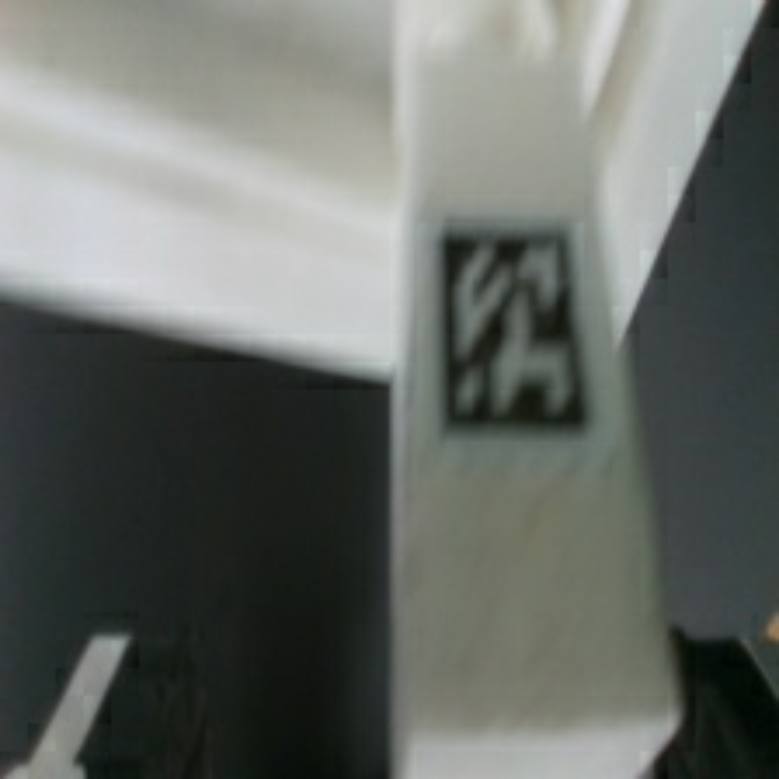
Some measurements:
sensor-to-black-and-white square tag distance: 8.1 centimetres.
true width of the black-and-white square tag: 1.9 centimetres.
